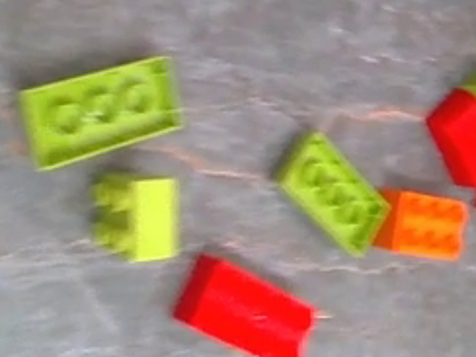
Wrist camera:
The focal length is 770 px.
From the camera's angle, does the red lego at (225, 303) head right if it's pushed at the long green brick at (96, 114)?
Answer:
no
To switch this shot from landscape to portrait, suppose you rotate it a quarter turn to the left, counterclockwise. Would the long green brick at (96, 114) then sit below or above the red lego at (225, 303)?
Answer:
below
For a loop over y counting up from 0 in top-left-origin pixel coordinates, which is reached first, the red lego at (225, 303) or the long green brick at (96, 114)?
Answer:
the long green brick
